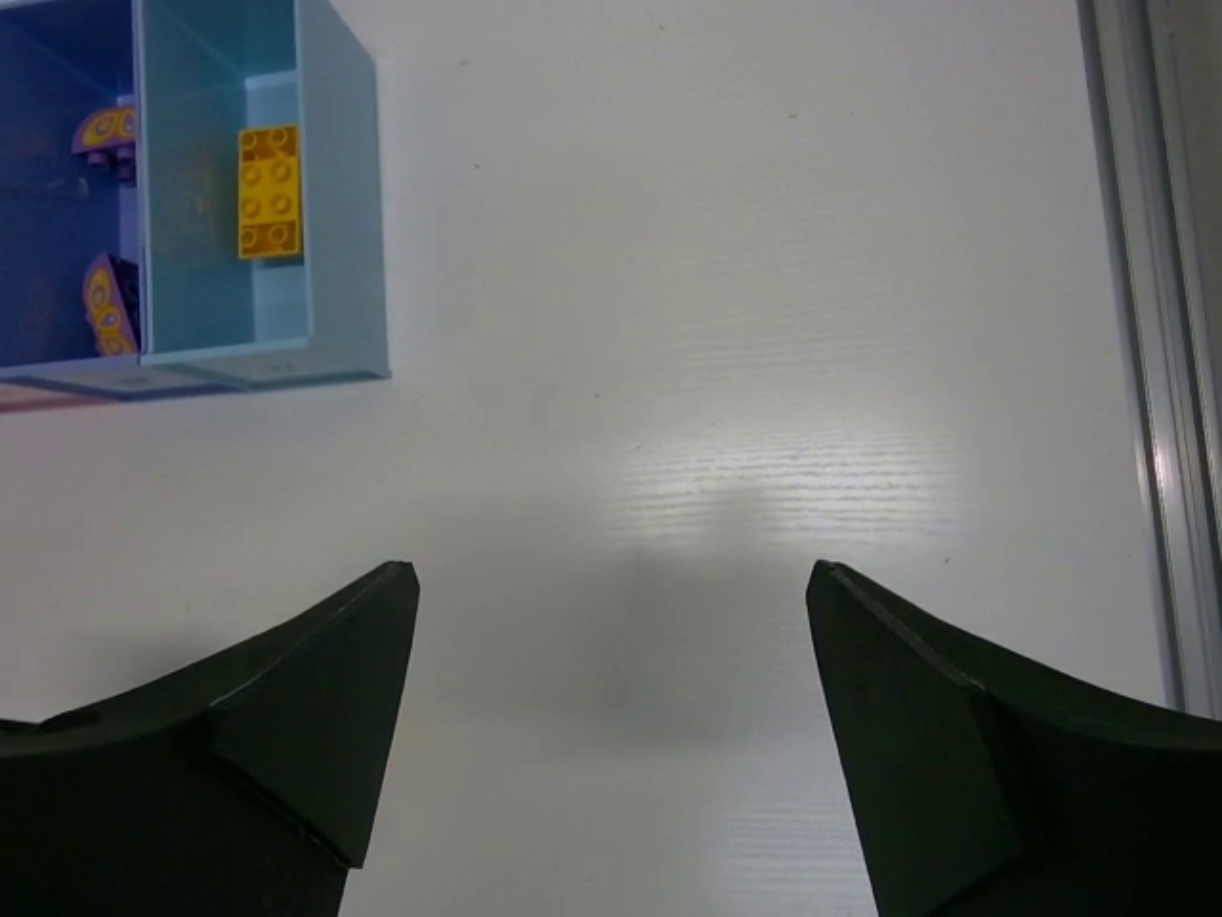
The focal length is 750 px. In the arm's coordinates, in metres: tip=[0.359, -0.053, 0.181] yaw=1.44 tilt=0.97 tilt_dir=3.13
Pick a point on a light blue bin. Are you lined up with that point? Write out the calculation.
Light blue bin: pixel (210, 67)
Going straight down, the gripper lands at: (685, 560)
Offset right in the picture ≈ -0.220 m
Offset up in the picture ≈ 0.233 m
Picture right, in the arm's axes = (cos(yaw), sin(yaw)) = (cos(1.44), sin(1.44)) = (0.130, 0.991)
Picture up, in the arm's axes = (-sin(yaw), cos(yaw)) = (-0.991, 0.130)
Move = offset right * picture right + offset up * picture up = -0.220 * (0.130, 0.991) + 0.233 * (-0.991, 0.130) = (-0.260, -0.188) m
Goal = tip + move = (0.359, -0.053) + (-0.260, -0.188) = (0.099, -0.241) m
Distance to move = sqrt((-0.260)^2 + (-0.188)^2) = 0.321 m
Lined up (within 0.02 m)? 0.321 >= 0.02, so no
